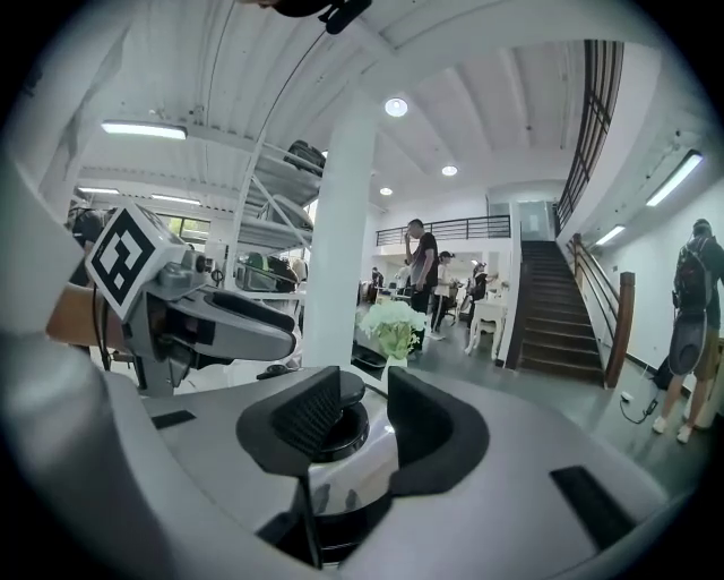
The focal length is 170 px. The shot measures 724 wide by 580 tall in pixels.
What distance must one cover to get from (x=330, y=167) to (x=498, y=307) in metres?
2.445

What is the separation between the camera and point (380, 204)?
836.3 cm

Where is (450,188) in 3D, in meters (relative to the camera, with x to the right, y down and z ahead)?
(3.656, -4.025, 6.245)

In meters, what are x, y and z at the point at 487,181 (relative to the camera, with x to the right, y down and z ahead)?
(4.649, -3.868, 5.099)

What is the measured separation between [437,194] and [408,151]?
7.517 feet

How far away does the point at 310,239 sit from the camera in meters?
1.119

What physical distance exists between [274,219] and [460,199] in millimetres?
7331

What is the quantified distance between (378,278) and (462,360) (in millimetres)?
5485

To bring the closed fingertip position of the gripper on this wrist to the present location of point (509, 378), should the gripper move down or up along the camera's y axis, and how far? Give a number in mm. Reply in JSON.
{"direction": "down", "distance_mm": 982}

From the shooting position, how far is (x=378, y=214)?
27.134ft

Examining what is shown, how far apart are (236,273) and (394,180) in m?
8.090

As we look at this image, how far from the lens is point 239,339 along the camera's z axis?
10.2cm

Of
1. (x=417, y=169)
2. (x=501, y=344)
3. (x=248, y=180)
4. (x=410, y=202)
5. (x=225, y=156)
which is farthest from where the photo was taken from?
(x=410, y=202)

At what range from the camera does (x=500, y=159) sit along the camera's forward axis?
444.1 cm

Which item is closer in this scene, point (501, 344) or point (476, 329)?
point (501, 344)

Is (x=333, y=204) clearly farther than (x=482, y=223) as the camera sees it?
No

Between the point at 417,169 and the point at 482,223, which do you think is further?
the point at 417,169

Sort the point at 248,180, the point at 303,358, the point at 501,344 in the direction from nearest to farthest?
the point at 248,180
the point at 303,358
the point at 501,344

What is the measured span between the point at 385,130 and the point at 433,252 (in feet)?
17.203

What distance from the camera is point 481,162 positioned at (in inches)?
196.86

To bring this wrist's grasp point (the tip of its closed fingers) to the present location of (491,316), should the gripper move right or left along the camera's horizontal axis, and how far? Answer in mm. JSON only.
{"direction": "right", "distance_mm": 1724}

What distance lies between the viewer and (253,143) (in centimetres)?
170.5

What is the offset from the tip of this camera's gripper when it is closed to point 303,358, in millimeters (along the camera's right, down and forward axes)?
(-376, 420, 900)

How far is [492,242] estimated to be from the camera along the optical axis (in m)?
5.048

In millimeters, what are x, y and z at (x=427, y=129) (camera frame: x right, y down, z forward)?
(1997, -4895, 4163)

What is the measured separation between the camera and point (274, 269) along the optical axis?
3.338 feet

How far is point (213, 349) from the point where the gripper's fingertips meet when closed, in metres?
0.101
